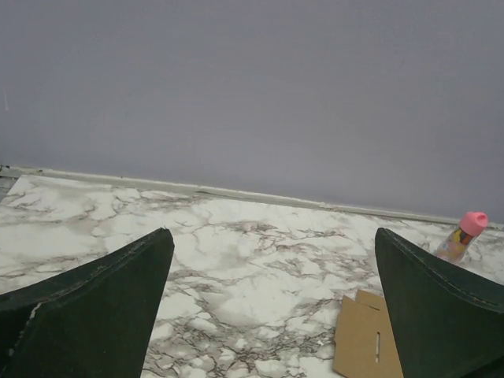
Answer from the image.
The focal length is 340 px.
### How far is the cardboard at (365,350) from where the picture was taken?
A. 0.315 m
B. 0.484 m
B

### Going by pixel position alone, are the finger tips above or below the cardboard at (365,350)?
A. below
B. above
B

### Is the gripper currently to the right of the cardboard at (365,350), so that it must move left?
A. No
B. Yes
A

